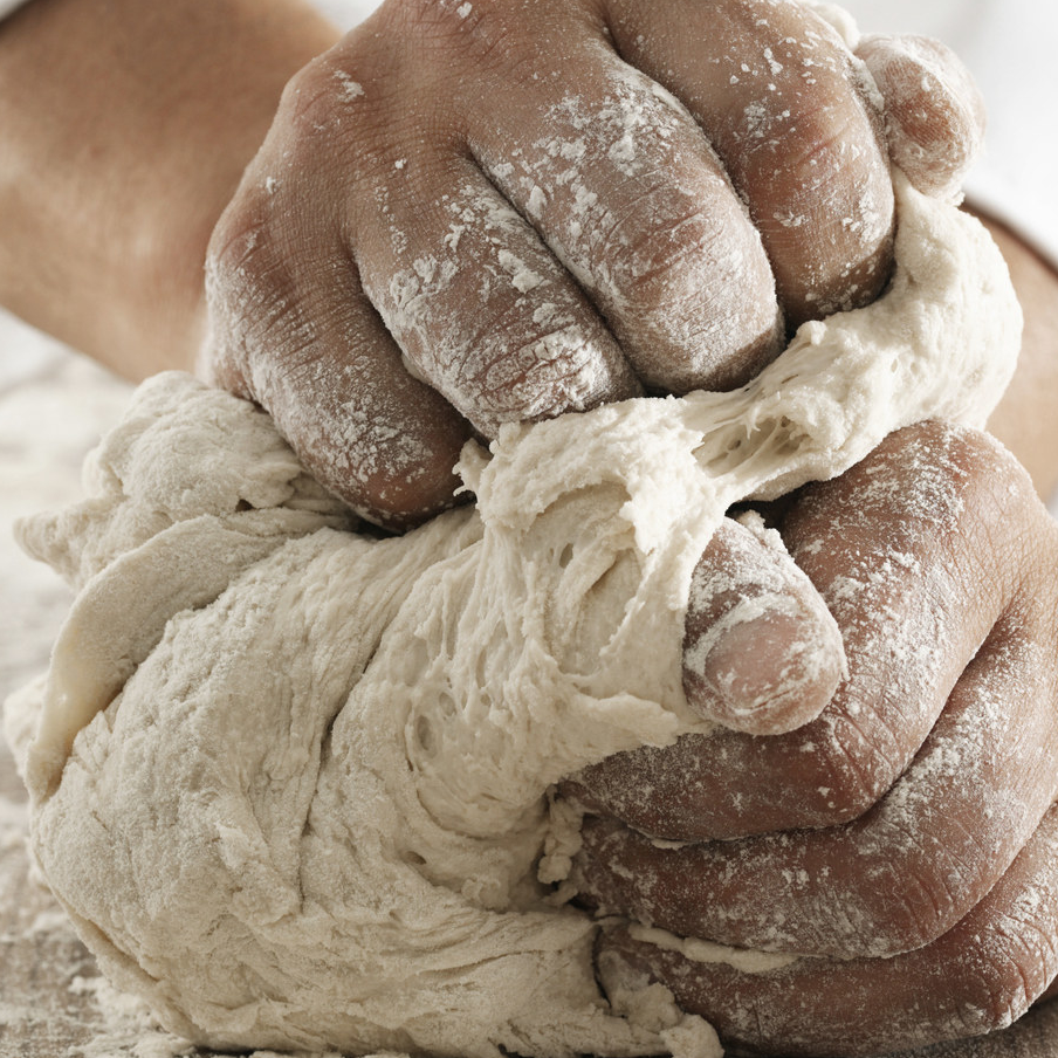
Query: How far would I have to move to get from the stretched dough at (421, 680) to pixel (75, 194) in a straight line?
(1) 0.149 m
(2) 0.232 m
Result: 1
Query: How far would I have to move to get from pixel (143, 450) to pixel (543, 894) in a straight line?
(1) 0.051 m
(2) 0.085 m
Result: 2
Query: which is deeper pixel (543, 894) or pixel (75, 194)
(1) pixel (543, 894)
(2) pixel (75, 194)
Result: 2
Query: How much distance separates the camera from the stretched dough?
(1) 1.257 m
(2) 0.440 m
(3) 0.744 m
Result: 2
Query: Quick one: depth of pixel (575, 19)?
(1) 0.439 m
(2) 3.489 m
(3) 1.748 m
(4) 0.876 m
Result: 1
Query: Does the gap between the lens and pixel (143, 450) exceed 0.6 m?
(1) No
(2) Yes
Result: 1
